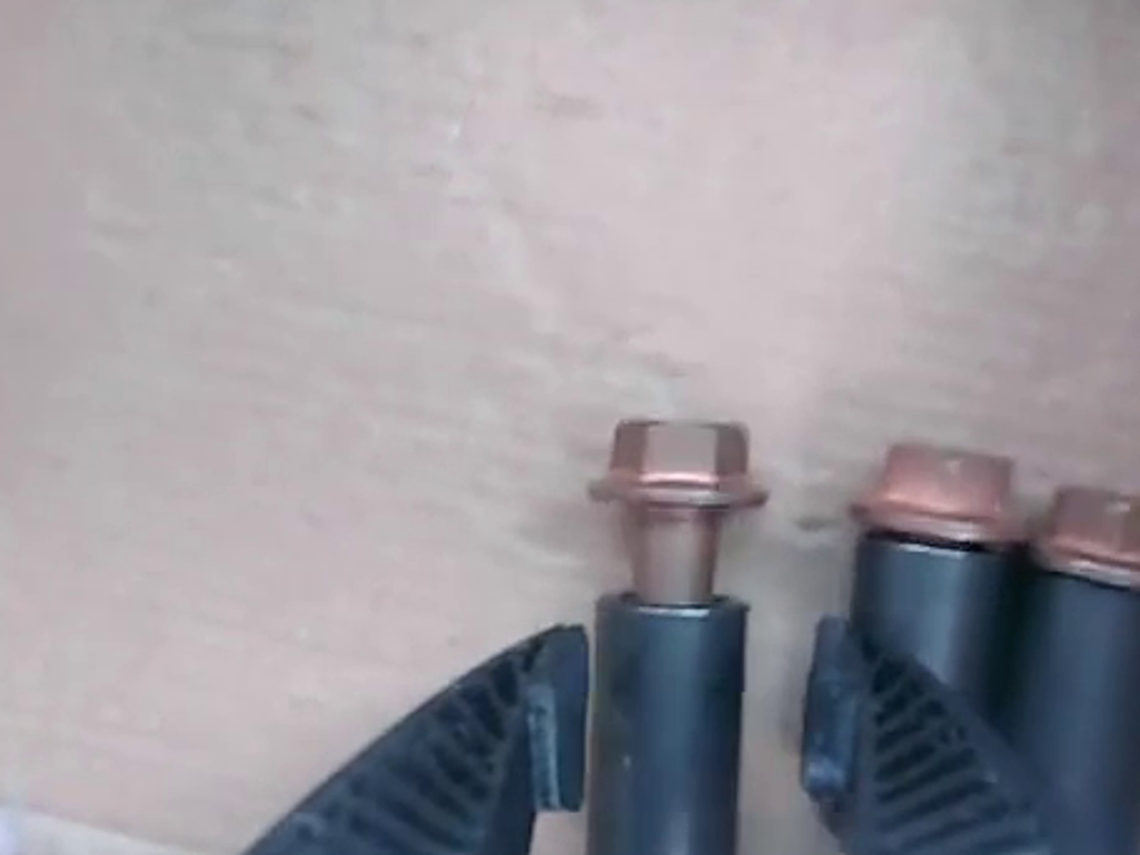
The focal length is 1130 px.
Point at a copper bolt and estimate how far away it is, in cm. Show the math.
Location: (948, 495)
Opposite edges: (874, 483), (1015, 505)
Size in pixels = sqrt((1015 - 874)**2 + (505 - 483)**2) = 143 px
True size ~ 1.7 cm
Distance from the camera = focal length * true size / size in pixels = 1130 * 1.7 / 143 = 13.4 cm
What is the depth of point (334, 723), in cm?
15.9
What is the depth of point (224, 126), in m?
0.163
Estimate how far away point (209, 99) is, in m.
0.163
